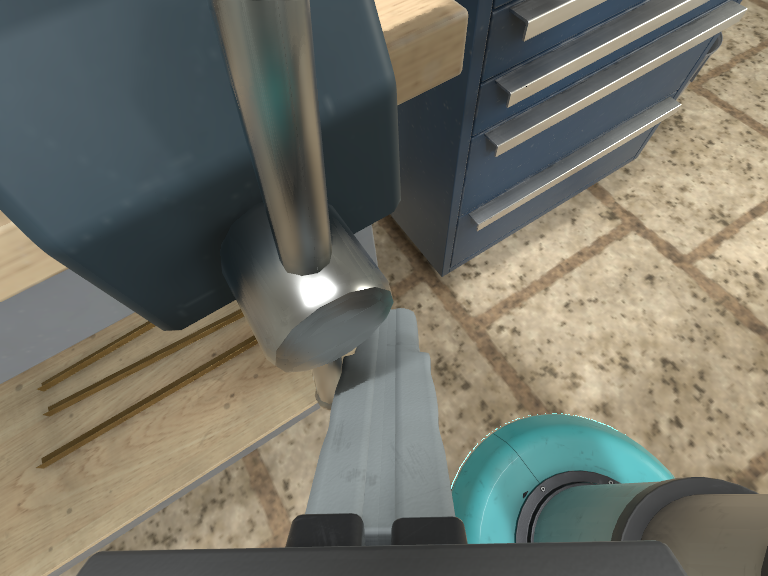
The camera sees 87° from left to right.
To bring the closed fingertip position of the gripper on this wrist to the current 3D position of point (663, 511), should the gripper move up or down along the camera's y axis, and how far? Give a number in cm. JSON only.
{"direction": "down", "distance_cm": 15.1}

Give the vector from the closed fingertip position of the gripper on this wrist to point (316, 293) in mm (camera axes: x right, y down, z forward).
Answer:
(-15, -15, -94)

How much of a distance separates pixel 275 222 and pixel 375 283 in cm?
2.4

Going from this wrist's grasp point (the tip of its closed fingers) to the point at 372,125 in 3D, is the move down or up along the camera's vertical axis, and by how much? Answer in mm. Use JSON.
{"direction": "up", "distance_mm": 52}

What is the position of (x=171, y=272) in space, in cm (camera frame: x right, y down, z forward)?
(-4.6, -0.3, 8.8)

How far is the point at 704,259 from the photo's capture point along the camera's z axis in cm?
113.0

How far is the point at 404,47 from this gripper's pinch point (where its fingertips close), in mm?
145

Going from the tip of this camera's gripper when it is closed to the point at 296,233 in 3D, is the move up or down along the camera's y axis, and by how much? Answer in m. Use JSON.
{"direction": "up", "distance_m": 0.025}

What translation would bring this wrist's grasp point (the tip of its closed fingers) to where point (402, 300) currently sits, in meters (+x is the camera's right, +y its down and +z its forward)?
(0.049, 0.018, 0.964)

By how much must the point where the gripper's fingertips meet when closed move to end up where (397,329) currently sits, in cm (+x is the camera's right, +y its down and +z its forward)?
(0.2, -0.2, -2.2)

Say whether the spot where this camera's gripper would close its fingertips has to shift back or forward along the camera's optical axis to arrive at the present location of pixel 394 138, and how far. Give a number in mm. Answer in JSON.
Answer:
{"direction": "back", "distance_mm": 71}

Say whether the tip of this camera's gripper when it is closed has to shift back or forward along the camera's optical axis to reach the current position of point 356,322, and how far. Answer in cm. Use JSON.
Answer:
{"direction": "back", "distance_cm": 8.3}

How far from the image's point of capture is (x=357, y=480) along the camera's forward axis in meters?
0.080

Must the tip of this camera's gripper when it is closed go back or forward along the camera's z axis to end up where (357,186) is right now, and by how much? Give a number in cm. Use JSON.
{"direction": "back", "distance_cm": 6.7}

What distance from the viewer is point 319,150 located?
0.181 feet

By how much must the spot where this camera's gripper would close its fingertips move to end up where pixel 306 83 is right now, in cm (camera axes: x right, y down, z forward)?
(-1.1, -3.9, -12.2)

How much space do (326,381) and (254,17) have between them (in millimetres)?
105

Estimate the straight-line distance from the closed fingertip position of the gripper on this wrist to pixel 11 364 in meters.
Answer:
0.304

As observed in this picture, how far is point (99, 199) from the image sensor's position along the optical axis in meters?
0.069
